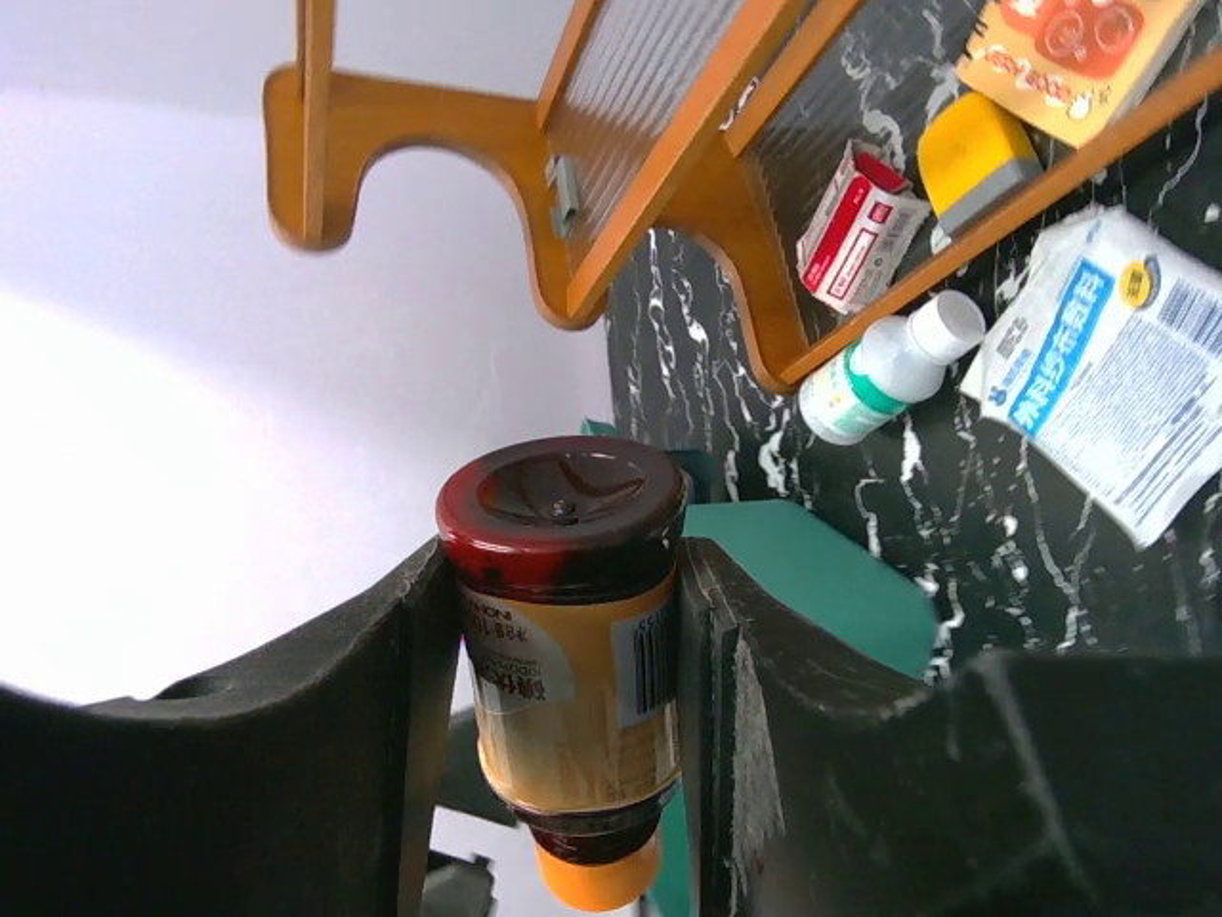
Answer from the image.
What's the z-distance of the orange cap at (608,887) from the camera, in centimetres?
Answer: Somewhere near 14.5 centimetres.
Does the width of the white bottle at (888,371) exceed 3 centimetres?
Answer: yes
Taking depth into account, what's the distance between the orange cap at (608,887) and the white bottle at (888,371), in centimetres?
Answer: Straight line: 28.1 centimetres.
